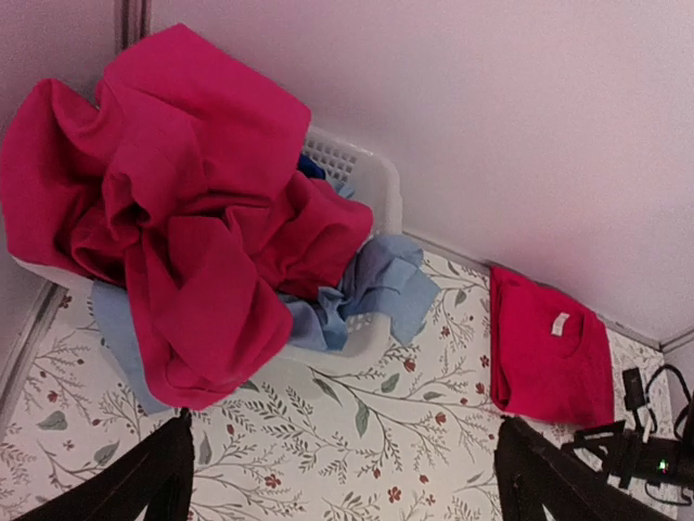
[request] Is pixel (207, 188) or pixel (580, 479) the nearer one?
[reply] Checking pixel (207, 188) against pixel (580, 479), the one with less depth is pixel (580, 479).
[request] What depth does the camera see pixel (115, 110) at?
[reply] The range from the camera to pixel (115, 110) is 20.6 centimetres.
[request] Figure out whether pixel (274, 487) or pixel (638, 178) is nearer the camera.
[reply] Depth-wise, of pixel (638, 178) and pixel (274, 487), the nearer is pixel (274, 487).
